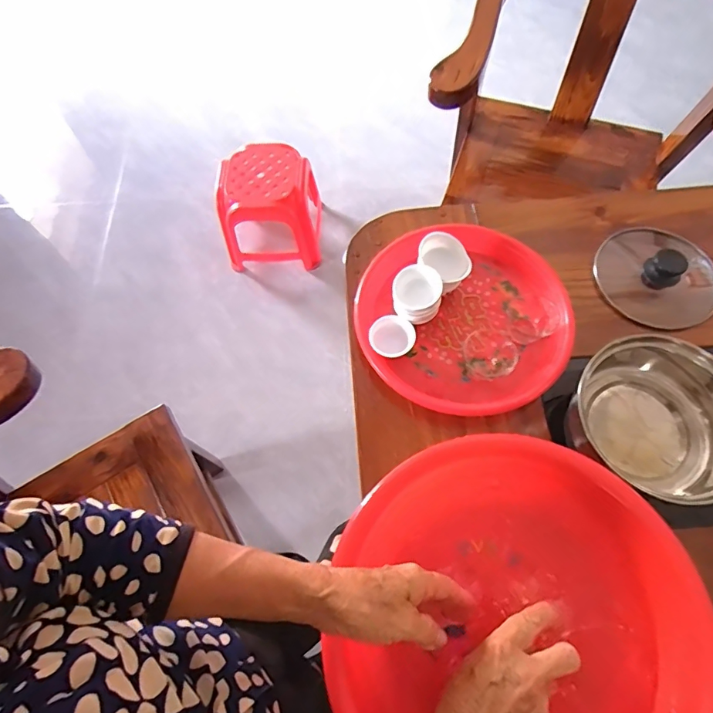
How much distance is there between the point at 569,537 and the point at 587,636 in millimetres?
93

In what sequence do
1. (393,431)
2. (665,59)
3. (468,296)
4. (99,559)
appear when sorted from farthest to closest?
1. (665,59)
2. (468,296)
3. (393,431)
4. (99,559)

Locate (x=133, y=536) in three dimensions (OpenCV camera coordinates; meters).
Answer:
(-0.153, 0.123, 0.316)

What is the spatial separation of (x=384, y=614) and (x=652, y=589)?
25.0 centimetres

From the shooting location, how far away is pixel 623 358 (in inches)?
18.27

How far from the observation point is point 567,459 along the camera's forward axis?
0.42m

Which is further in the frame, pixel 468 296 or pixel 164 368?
pixel 164 368

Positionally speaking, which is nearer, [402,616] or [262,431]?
[402,616]

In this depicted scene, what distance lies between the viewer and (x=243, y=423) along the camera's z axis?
1277 mm

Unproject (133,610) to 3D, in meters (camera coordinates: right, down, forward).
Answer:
(-0.153, 0.174, 0.315)

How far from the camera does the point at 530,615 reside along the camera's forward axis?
0.38 meters

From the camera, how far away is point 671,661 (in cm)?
37.4

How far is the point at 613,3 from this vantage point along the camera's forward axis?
3.312ft

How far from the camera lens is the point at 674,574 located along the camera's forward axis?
1.288 ft

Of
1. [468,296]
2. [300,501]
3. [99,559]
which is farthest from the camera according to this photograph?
[300,501]

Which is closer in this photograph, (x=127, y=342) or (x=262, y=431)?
(x=262, y=431)

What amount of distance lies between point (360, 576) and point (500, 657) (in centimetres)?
12.3

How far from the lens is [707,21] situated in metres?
1.82

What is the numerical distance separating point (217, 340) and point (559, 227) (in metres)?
1.06

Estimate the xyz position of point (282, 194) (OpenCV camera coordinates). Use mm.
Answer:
(-209, -460, 1306)

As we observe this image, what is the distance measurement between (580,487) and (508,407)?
114 millimetres

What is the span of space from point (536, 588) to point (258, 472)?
0.92 metres

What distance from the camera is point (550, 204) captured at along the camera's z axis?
2.155 feet
